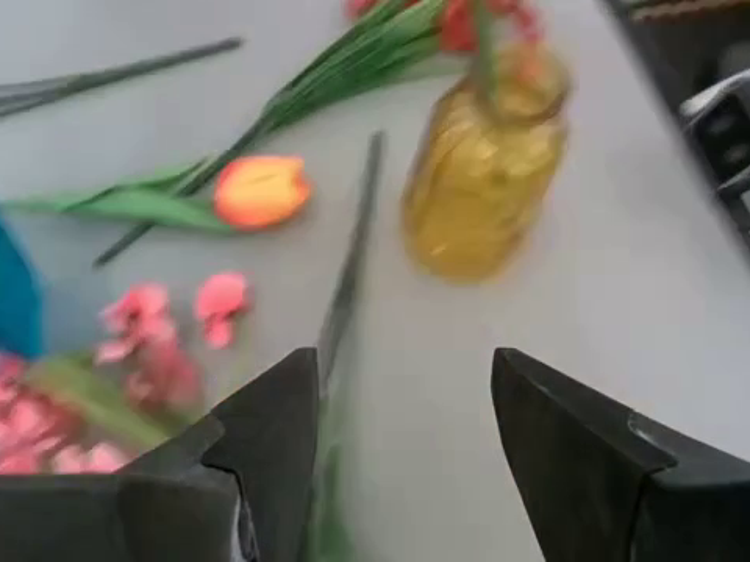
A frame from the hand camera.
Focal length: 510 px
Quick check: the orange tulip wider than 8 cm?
no
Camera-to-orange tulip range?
25.2 cm
